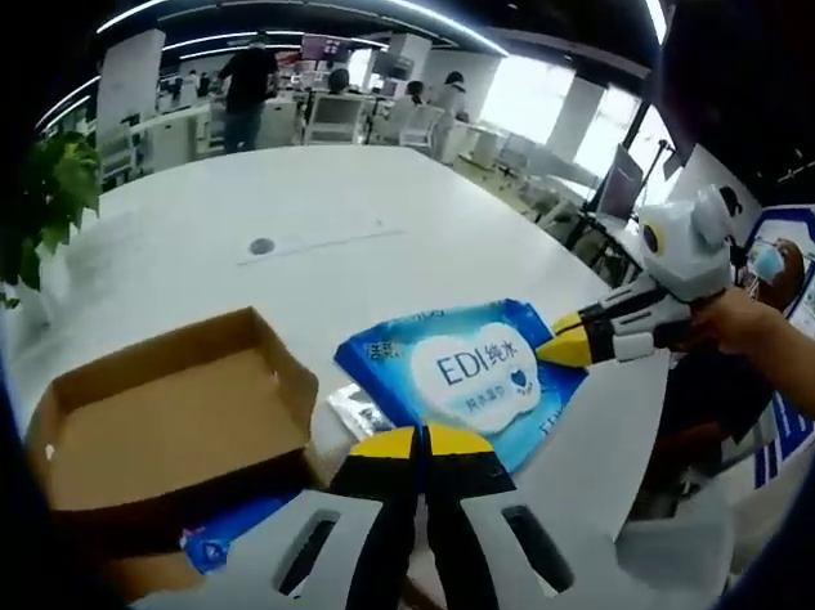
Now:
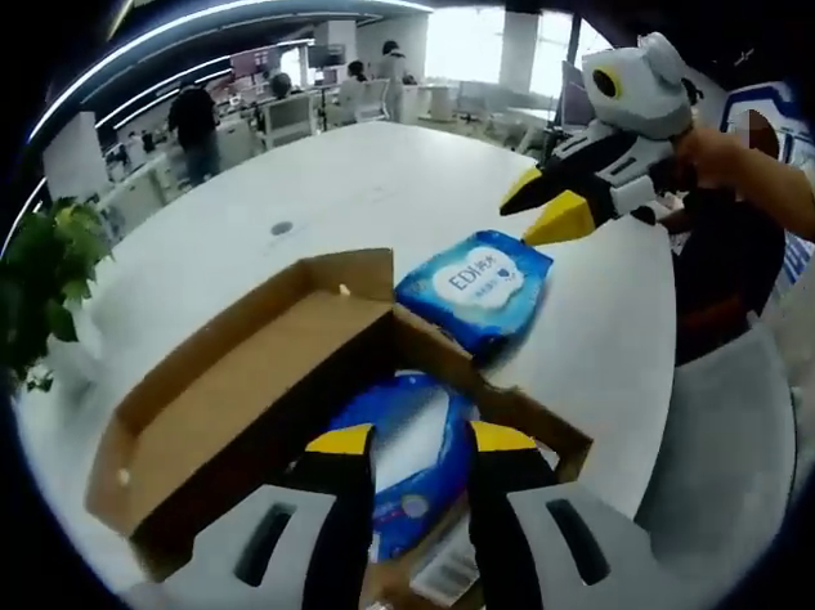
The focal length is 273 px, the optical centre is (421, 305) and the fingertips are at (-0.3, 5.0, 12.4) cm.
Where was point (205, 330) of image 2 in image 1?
[150, 344]
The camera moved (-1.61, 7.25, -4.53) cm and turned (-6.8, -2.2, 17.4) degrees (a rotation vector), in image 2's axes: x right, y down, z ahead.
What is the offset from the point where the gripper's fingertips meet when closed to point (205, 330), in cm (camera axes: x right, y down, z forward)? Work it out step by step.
In image 1: (150, 344)
Lens distortion: too large to triangulate
Depth ≈ 20.7 cm
Right of the camera ≈ -21.6 cm
Down from the camera ≈ 2.4 cm
Offset = (right, down, depth) − fingertips = (-21.6, 2.4, 20.7) − (-0.3, 5.0, 12.4) = (-21.3, -2.6, 8.3) cm
Would the fingertips close on that exact spot? no
